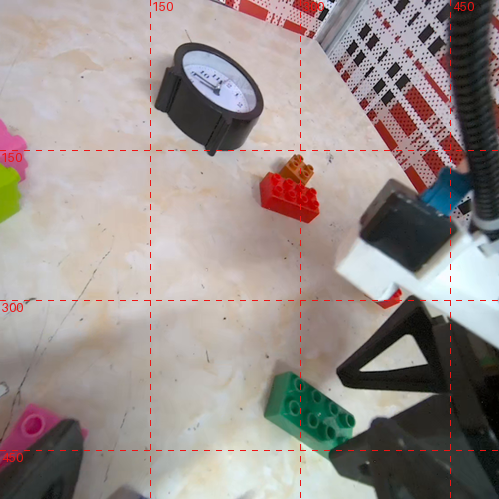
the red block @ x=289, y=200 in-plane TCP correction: 3 inches right; 0 inches up.
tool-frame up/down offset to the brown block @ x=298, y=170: 1 inch up.
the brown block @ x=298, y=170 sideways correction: 3 inches right.
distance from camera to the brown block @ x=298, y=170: 14 inches.
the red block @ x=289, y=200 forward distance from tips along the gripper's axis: 10 inches.
